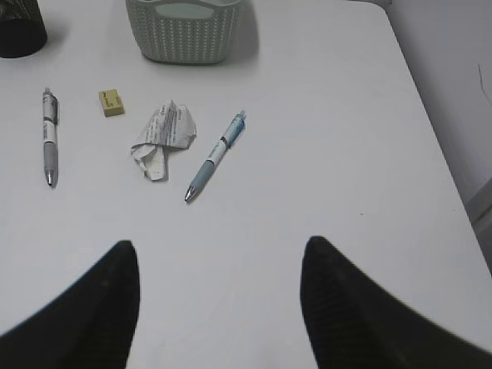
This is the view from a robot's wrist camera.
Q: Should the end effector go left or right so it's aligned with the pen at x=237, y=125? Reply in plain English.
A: Relative to the end effector, the pen at x=237, y=125 falls on the right.
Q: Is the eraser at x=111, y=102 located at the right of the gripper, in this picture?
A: No.
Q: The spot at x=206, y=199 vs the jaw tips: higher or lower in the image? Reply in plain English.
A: The spot at x=206, y=199 is higher in the image.
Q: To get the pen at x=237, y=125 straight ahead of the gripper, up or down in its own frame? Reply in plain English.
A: For pointing at the pen at x=237, y=125, the required vertical shift in gripper coordinates is down.
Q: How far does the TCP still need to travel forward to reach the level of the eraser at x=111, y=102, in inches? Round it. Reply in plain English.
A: Measured along the approach axis, the fingertips are short of the eraser at x=111, y=102 by 15 in.
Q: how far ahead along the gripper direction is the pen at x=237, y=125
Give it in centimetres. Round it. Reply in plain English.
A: In the gripper's forward direction, the gap from the tips to the pen at x=237, y=125 measures 35 cm.
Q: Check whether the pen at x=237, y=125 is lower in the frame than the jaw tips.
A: No.
